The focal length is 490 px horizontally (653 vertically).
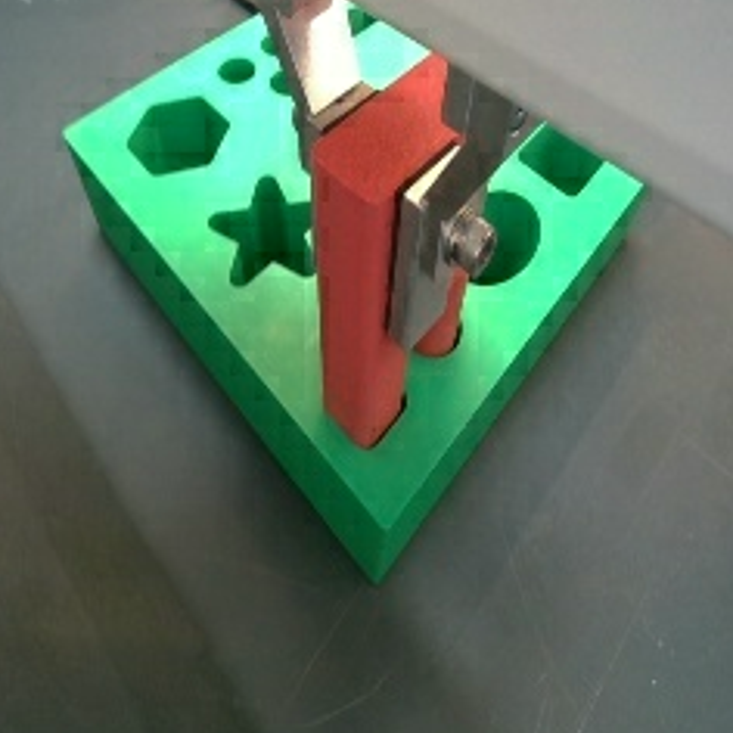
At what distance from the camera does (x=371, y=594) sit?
0.202m

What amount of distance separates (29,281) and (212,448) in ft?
0.455

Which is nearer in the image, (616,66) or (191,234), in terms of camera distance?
(616,66)

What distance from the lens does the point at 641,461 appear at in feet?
0.786

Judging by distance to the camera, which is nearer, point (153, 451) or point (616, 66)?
point (616, 66)

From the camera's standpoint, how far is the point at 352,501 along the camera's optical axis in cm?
17.5

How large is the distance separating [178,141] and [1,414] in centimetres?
14.9

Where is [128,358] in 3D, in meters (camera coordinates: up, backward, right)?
(0.003, -0.245, -0.123)

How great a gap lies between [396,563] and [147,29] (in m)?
0.372

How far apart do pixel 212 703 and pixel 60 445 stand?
0.352 feet

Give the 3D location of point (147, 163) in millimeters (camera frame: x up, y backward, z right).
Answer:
(86, -268, -123)

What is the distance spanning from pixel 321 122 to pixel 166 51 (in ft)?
1.036

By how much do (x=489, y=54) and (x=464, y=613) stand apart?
170mm

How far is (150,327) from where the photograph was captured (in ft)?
0.836

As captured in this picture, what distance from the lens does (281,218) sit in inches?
9.83

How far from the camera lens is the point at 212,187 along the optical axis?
0.775 ft

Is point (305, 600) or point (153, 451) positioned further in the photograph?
point (153, 451)

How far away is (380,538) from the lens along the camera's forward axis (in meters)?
0.172

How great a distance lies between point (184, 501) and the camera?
0.703ft

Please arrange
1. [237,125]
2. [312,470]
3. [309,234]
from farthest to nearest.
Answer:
[237,125]
[309,234]
[312,470]

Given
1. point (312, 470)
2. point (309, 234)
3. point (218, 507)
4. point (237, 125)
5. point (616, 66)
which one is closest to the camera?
point (616, 66)

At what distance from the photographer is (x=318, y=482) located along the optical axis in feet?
0.639

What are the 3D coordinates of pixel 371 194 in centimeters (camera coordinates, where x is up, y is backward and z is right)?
(3.0, -11.4, 0.1)
